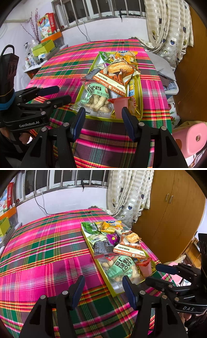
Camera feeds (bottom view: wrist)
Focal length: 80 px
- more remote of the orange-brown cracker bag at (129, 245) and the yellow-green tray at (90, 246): yellow-green tray
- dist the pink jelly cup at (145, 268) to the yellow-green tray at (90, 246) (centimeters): 16
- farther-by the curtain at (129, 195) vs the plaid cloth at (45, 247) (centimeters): 40
